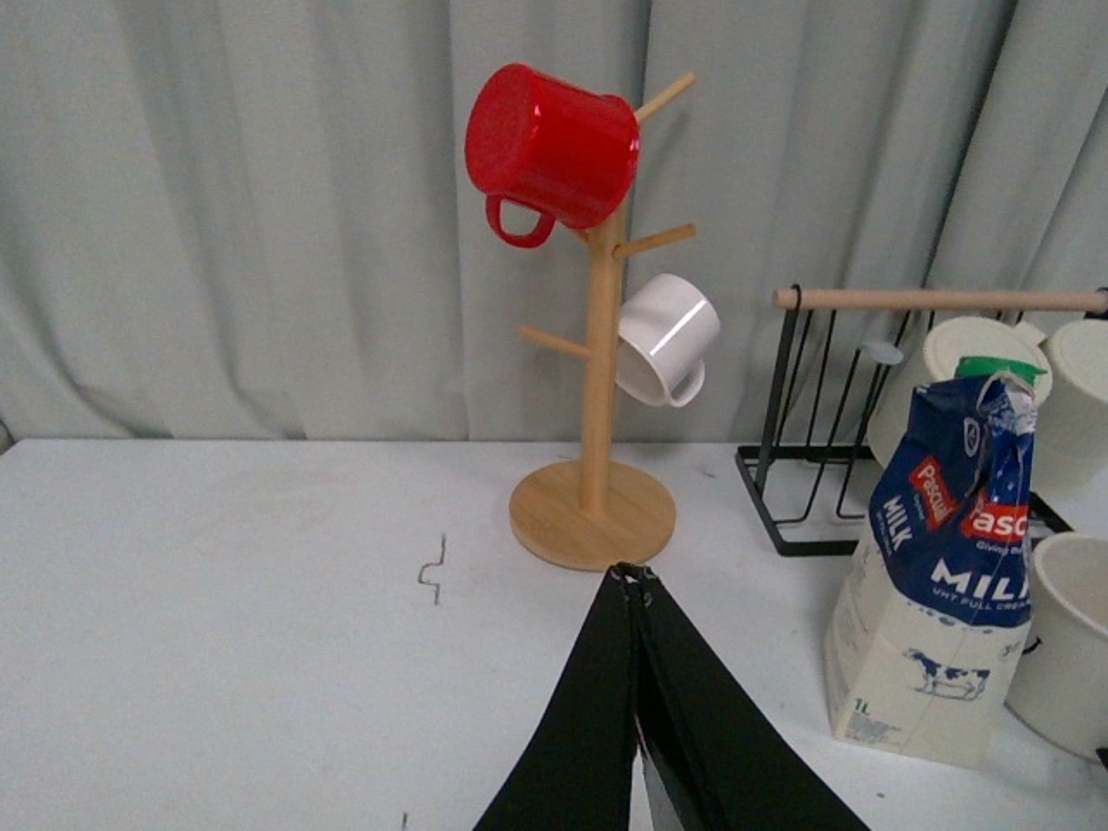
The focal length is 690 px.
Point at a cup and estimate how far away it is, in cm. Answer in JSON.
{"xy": [551, 146], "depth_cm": 33.9}
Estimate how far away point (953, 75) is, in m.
0.448
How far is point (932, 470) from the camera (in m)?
0.327
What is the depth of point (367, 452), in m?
0.600
